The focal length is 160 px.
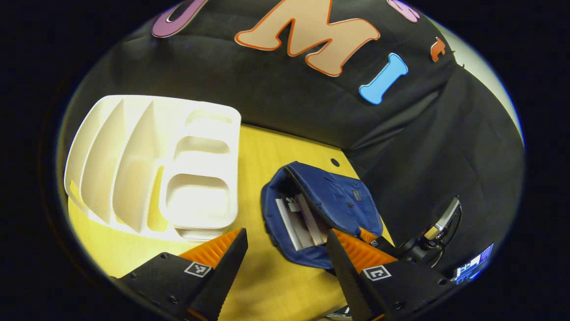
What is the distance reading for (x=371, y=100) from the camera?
51.8cm

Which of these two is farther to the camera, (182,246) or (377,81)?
(377,81)

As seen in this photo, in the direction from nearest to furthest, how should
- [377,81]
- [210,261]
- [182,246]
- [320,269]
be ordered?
1. [210,261]
2. [182,246]
3. [320,269]
4. [377,81]

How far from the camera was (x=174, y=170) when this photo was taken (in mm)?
172

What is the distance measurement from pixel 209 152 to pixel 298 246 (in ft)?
0.893

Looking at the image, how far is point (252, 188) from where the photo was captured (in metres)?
0.392

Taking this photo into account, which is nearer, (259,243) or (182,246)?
(182,246)

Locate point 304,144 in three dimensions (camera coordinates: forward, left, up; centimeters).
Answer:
(65.5, -8.1, 7.6)

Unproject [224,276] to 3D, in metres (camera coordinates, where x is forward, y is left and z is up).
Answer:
(0.070, 0.041, -0.084)

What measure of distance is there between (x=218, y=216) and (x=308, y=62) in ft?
1.554

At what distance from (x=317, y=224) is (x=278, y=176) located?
6.07 inches

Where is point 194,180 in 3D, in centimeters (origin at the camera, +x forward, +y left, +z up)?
(18.6, 12.2, -2.9)

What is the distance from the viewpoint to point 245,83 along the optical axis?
412mm

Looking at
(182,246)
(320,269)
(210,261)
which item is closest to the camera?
(210,261)

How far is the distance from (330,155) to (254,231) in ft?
1.705

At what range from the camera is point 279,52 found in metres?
0.335

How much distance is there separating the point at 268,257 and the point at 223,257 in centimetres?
24.8

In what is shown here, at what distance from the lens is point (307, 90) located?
0.455 metres

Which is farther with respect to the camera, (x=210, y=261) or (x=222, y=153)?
(x=222, y=153)

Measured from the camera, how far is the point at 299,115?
1.825ft

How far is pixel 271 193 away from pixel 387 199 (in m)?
0.843

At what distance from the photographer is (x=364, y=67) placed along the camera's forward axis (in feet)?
1.265

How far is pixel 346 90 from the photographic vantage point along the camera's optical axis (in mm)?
469
